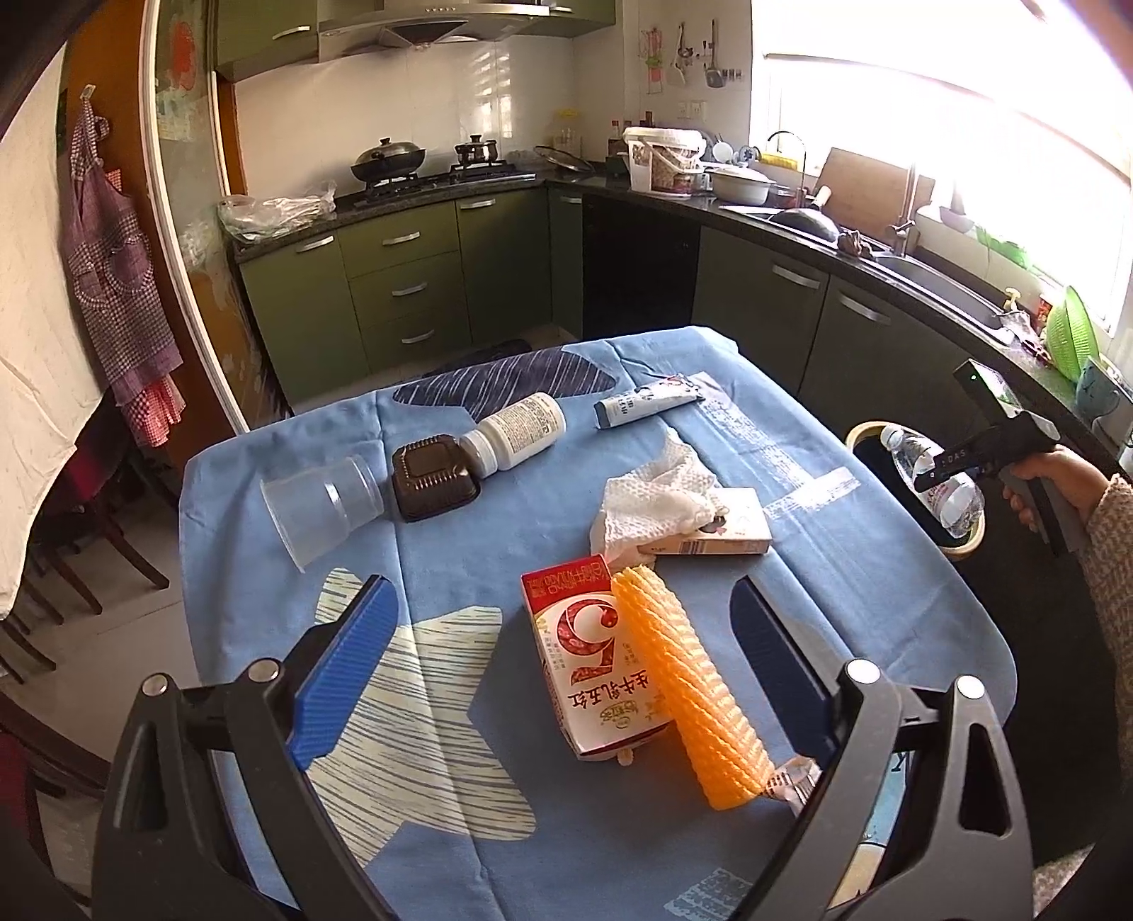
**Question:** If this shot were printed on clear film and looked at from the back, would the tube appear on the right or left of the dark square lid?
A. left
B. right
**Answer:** A. left

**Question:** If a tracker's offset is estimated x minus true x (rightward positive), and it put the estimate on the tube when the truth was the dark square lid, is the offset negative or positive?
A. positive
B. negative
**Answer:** A. positive

